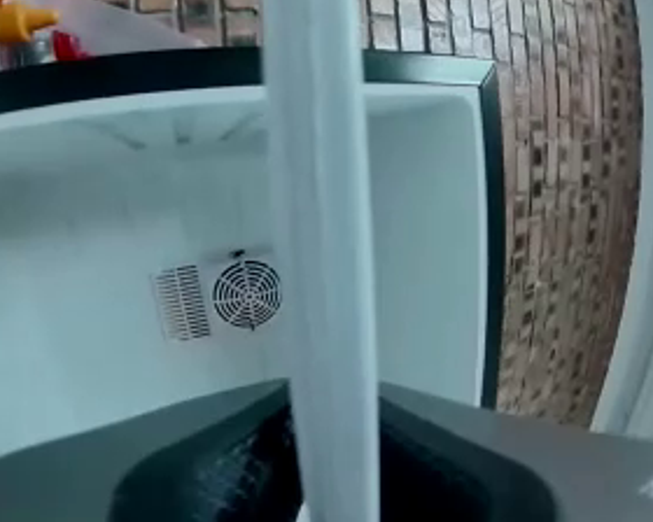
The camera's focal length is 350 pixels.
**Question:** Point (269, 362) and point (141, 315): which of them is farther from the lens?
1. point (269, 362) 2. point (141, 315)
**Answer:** 1. point (269, 362)

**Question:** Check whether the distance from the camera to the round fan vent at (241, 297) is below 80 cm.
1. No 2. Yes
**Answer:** 2. Yes

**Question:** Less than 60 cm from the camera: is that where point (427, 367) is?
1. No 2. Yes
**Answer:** 2. Yes

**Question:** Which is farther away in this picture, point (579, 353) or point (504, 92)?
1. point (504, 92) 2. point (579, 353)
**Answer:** 2. point (579, 353)

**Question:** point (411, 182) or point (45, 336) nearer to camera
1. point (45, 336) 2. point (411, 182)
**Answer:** 2. point (411, 182)

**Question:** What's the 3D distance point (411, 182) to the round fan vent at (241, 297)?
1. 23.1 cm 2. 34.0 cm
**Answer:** 1. 23.1 cm

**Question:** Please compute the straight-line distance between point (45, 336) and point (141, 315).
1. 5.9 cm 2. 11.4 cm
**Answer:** 2. 11.4 cm

